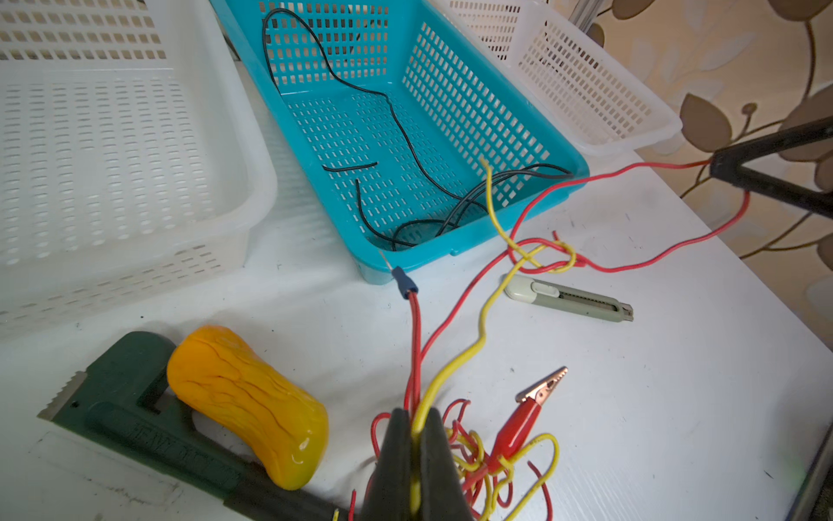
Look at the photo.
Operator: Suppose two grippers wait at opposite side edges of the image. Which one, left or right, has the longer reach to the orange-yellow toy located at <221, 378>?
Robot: right
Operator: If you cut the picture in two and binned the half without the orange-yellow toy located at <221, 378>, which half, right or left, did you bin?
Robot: right
